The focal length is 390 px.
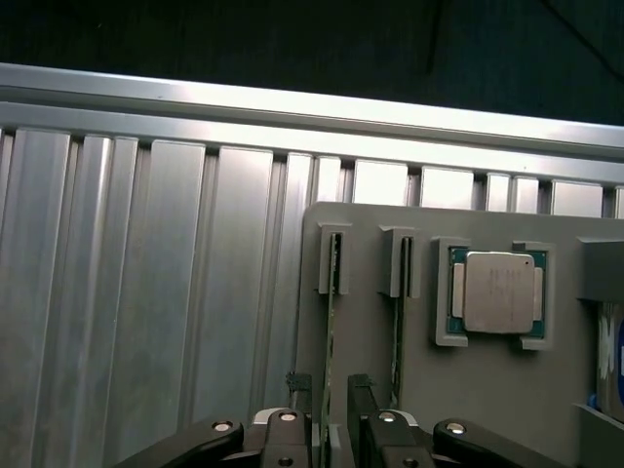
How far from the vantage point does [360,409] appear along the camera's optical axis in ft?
0.39

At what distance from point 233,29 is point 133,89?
0.99 m

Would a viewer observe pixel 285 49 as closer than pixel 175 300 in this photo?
No

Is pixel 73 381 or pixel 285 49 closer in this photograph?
pixel 73 381

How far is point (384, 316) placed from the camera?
213 mm

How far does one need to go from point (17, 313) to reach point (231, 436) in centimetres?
18.6

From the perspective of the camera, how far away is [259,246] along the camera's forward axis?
0.722 ft

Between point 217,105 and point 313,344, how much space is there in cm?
14.7

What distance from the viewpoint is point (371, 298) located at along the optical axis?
214mm

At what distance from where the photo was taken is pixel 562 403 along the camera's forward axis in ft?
0.71

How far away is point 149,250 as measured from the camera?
21.8cm

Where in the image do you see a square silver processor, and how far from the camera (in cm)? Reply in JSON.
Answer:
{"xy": [497, 292], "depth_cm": 20.3}

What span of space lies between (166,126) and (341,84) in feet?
3.08

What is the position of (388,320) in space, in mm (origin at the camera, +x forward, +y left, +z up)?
(213, -43, -46)

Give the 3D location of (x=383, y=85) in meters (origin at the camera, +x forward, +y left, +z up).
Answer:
(1.076, -0.204, 0.431)

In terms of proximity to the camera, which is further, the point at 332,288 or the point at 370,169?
the point at 370,169

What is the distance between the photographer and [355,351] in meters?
0.21

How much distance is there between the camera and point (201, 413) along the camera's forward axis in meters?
0.21

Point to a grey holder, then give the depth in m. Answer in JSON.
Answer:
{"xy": [487, 390], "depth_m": 0.213}
